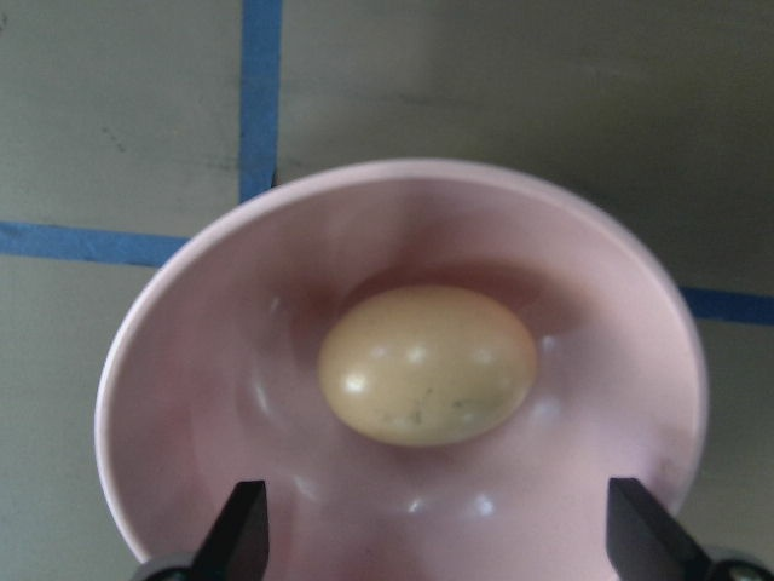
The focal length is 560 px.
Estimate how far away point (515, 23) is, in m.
0.145
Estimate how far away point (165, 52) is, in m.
0.145
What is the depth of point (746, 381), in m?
0.187
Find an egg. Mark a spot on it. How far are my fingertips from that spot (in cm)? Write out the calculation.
Where the fingertips would meet: pixel (433, 493), depth ≈ 16.0 cm
Egg: pixel (428, 363), depth ≈ 13.9 cm
Ahead = object depth - fingertip depth = 13.9 - 16.0 = -2.1 cm
Right of the fingertips ≈ -0.3 cm
Down from the fingertips ≈ -4.0 cm
Straight-line distance = sqrt(ahead^2 + right^2 + down^2) = sqrt((-2.1)^2 + (-0.3)^2 + (-4.0)^2) = 4.5 cm
